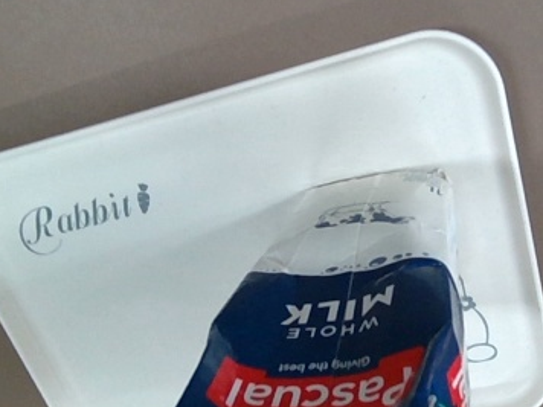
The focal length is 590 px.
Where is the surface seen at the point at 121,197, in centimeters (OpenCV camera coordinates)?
(-7.9, -0.3, 32.9)

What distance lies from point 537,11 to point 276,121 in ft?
0.430

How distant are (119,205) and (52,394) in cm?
13.6

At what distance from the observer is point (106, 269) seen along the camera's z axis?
346mm

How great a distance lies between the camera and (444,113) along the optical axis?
0.273 m

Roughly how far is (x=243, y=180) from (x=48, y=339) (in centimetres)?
16.3

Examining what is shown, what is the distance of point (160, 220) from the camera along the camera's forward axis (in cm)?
32.8

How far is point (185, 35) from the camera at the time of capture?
11.66 inches

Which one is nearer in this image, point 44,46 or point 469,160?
point 469,160

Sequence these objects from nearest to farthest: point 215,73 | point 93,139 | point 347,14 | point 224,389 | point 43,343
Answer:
point 224,389
point 347,14
point 215,73
point 93,139
point 43,343

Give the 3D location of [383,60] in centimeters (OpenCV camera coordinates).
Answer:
(5.2, -6.6, 27.1)

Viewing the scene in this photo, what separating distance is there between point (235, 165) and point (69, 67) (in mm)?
96

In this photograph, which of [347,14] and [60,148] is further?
[60,148]

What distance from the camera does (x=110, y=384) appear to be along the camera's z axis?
375 mm

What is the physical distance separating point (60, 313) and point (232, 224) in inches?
4.86

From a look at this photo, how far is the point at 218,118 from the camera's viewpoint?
11.86 inches

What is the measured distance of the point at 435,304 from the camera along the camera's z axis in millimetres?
158

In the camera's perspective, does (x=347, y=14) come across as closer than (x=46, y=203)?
Yes

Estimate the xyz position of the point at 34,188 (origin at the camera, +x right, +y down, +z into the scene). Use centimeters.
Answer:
(-12.6, -0.8, 33.9)

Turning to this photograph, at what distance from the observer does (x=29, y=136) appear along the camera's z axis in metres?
0.334

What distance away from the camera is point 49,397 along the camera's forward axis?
1.237 ft

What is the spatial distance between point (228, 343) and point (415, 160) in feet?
0.527

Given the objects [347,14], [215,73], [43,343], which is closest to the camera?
[347,14]
